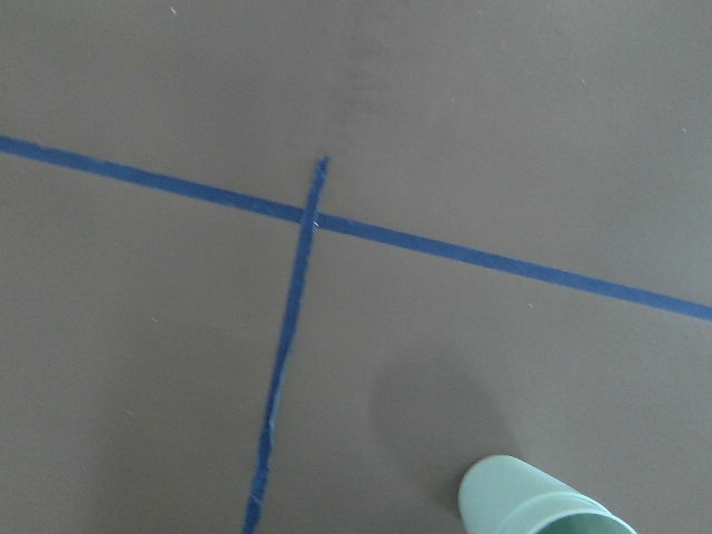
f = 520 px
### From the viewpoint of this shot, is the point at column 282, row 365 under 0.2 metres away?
No

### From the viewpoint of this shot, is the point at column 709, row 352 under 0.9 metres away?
Yes

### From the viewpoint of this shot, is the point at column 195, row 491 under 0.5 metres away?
Yes

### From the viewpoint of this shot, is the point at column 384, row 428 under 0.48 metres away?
Yes

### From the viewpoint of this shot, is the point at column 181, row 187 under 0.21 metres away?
No

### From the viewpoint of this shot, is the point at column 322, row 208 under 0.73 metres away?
Yes

